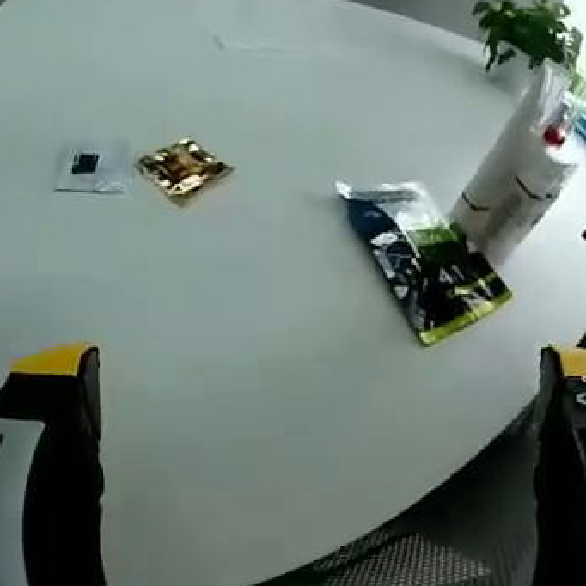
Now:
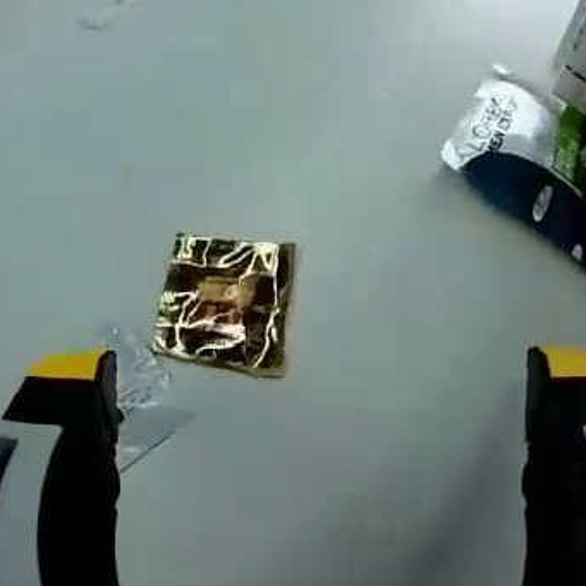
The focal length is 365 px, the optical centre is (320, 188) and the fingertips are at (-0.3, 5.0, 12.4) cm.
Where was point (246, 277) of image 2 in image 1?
[204, 162]
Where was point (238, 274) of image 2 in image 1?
[201, 161]
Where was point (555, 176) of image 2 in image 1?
[405, 237]
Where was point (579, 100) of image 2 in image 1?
[467, 224]
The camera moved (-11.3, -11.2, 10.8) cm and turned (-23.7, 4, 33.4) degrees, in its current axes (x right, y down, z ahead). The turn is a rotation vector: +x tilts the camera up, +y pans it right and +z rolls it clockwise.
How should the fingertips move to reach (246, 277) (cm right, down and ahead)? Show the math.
In image 1: (204, 162)
Lens distortion: small
With the camera's turn undone = (204, 162) rotated by (23.7, -4, -33.4) degrees = (125, 91)
Disparity in y = 91 - 277 = -186 px
Pixels from centre = 91 - 188 = -97 px
Depth = (focal length · move down - pixels from centre · move ahead) / disparity = (365 · (-11.2) - (-97) · 10.8) / (-186) = (-4088 - (-1047.6)) / (-186) = -3040.4 / (-186) = 16.3 cm
Right of the camera ≈ -3.4 cm
Down from the camera ≈ 4.1 cm
Offset = (right, down, depth) - fingertips = (-3.4, 4.1, 16.3) - (-0.3, 5.0, 12.4) = (-3.1, -0.9, 3.9) cm
If I closed now, would that point be between the fingertips? no
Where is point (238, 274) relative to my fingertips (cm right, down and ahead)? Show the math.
In image 1: (201, 161)
Lens distortion: small
With the camera's turn undone = (201, 161) rotated by (23.7, -4, -33.4) degrees = (122, 92)
Disparity in y = 92 - 274 = -182 px
Pixels from centre = 92 - 188 = -96 px
Depth = (focal length · move down - pixels from centre · move ahead) / disparity = (365 · (-11.2) - (-96) · 10.8) / (-182) = (-4088 - (-1036.8)) / (-182) = -3051.2 / (-182) = 16.8 cm
Right of the camera ≈ -3.9 cm
Down from the camera ≈ 4.1 cm
Offset = (right, down, depth) - fingertips = (-3.9, 4.1, 16.8) - (-0.3, 5.0, 12.4) = (-3.6, -0.9, 4.4) cm
If I closed now, would that point be between the fingertips? no
